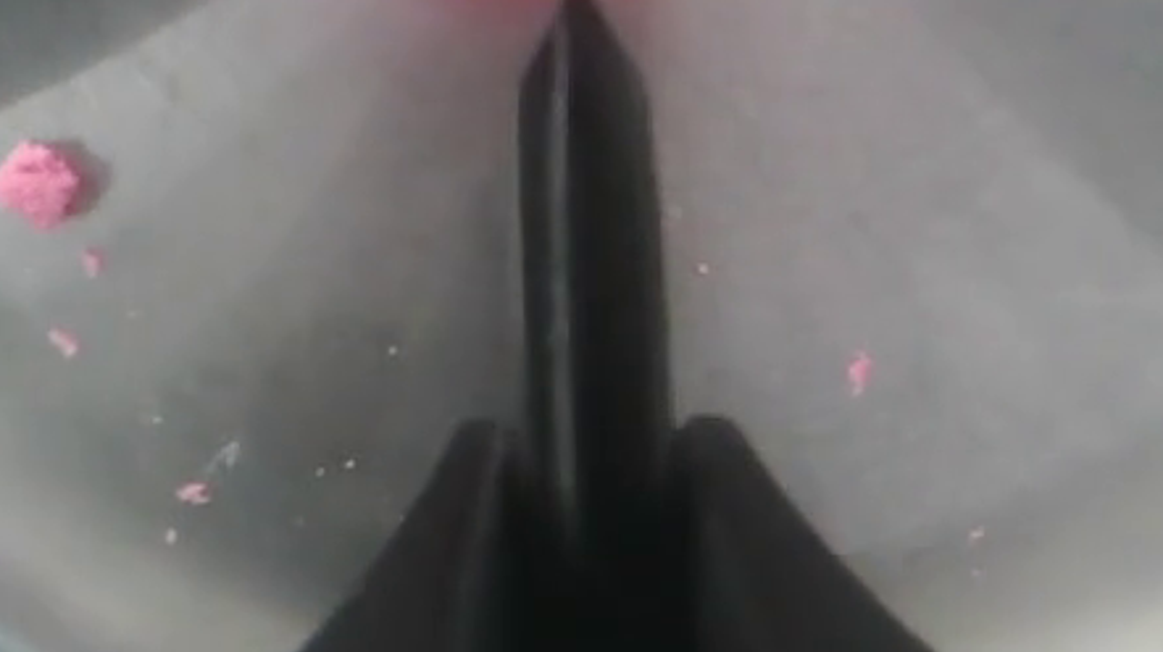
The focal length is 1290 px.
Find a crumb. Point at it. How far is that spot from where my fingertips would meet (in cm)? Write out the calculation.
Where the fingertips would meet: at (591, 611), depth ≈ 12.0 cm
Crumb: at (40, 185), depth ≈ 15.7 cm
Forward = object depth − fingertip depth = 15.7 − 12.0 = 3.7 cm
Right of the fingertips ≈ -6.6 cm
Down from the fingertips ≈ -4.1 cm
Distance = √(forward² + right² + down²) = √(3.7² + (-6.6)² + (-4.1)²) = 8.6 cm
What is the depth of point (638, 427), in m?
0.113
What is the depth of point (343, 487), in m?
0.156
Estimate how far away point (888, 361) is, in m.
0.158
